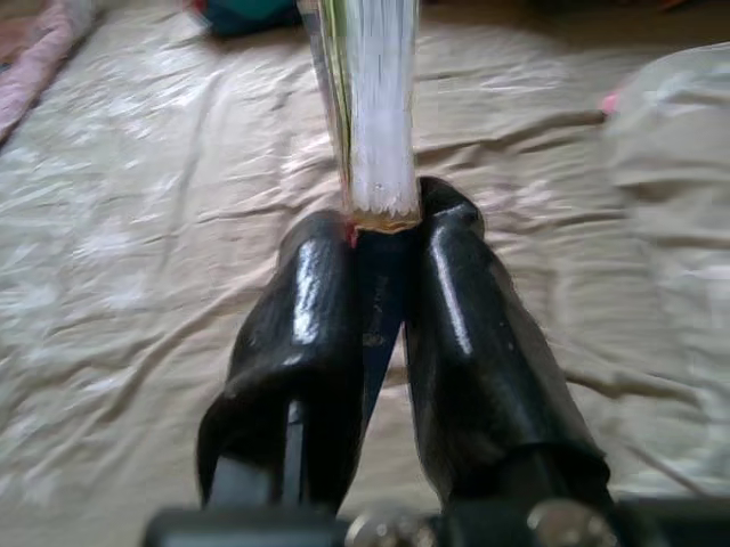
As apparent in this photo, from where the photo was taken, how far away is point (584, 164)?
556 millimetres

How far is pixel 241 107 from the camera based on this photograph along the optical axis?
29.38 inches

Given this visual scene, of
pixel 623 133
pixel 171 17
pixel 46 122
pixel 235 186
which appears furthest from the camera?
pixel 171 17

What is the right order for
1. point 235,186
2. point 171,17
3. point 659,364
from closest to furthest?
point 659,364 < point 235,186 < point 171,17

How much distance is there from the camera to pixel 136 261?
561 mm

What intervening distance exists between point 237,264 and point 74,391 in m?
0.208

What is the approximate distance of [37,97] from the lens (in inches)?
33.13

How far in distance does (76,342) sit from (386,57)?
1.752 feet

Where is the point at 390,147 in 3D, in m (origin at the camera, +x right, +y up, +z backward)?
(0.005, 0.021, -0.077)

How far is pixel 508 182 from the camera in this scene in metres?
0.563

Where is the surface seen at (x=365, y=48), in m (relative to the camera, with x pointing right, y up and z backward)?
(0.001, 0.037, -0.075)

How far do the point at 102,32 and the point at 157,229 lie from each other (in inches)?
27.93

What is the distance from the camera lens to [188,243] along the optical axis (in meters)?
0.568

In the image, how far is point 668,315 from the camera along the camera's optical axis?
0.404 meters

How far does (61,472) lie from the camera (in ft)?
1.324

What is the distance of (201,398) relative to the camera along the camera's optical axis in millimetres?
431

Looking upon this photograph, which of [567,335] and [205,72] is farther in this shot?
[205,72]

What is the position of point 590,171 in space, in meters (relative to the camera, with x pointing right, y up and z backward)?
(0.279, 0.121, -0.548)

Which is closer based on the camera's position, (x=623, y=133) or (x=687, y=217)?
(x=687, y=217)

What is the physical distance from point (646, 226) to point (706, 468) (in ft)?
0.739

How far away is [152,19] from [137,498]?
1035 millimetres

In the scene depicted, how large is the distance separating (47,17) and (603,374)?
1191 millimetres
